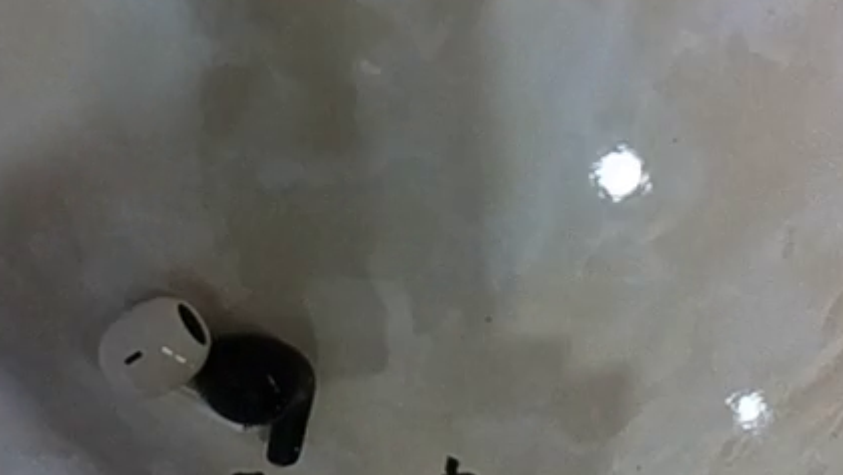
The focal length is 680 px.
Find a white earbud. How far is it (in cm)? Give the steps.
Position in the image: (153, 347)
Edge pixels: (128, 309), (179, 386)
Span in the image = sqrt((179 - 128)^2 + (386 - 309)^2) = 92 px
Real span: about 1.5 cm
Distance from the camera = focal length * real span / span in the image = 680 * 1.5 / 92 = 11.1 cm
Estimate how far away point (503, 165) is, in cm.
10.1
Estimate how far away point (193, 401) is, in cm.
11.9
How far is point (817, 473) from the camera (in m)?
0.13
